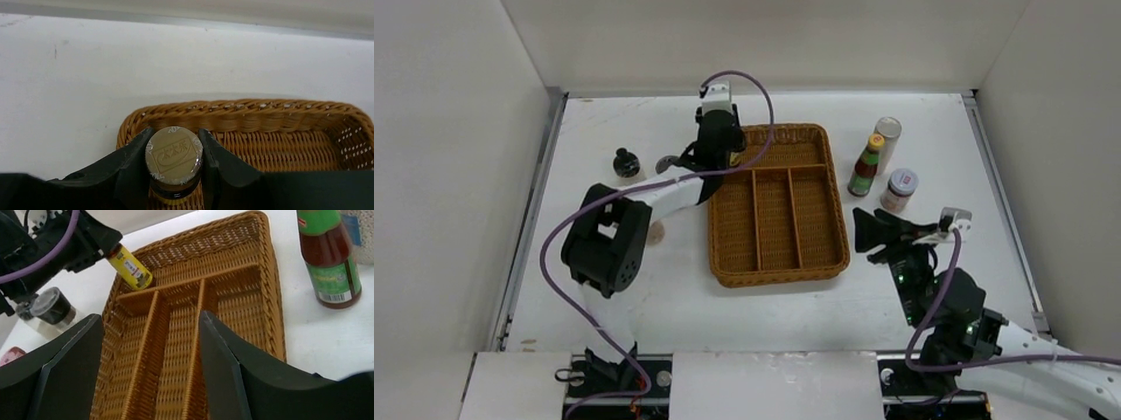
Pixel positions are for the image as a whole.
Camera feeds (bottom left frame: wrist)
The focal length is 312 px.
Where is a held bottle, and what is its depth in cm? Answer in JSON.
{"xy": [129, 267], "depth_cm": 52.5}
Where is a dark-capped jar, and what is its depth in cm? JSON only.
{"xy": [50, 311], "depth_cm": 52.0}
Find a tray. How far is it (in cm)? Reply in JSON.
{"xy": [239, 301], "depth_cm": 47.0}
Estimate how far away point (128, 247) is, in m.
0.79
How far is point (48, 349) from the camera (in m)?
0.10
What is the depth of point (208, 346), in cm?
12.2
